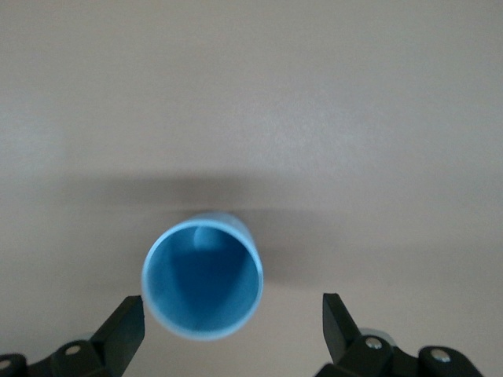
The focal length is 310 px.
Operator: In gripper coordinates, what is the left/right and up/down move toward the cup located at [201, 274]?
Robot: left 3.6 centimetres, down 3.2 centimetres
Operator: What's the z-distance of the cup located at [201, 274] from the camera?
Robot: 28.1 centimetres
